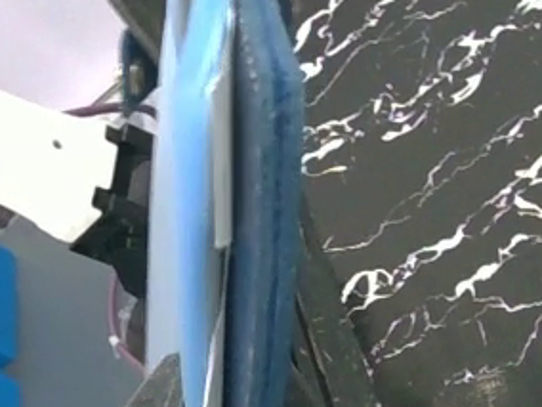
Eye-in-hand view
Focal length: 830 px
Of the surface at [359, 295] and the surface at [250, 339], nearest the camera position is the surface at [250, 339].
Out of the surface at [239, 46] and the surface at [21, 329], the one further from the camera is the surface at [21, 329].
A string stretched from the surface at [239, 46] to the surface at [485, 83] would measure 49.0 cm.
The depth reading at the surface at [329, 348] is 52.8 cm.
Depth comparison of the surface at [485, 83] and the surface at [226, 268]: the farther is the surface at [485, 83].
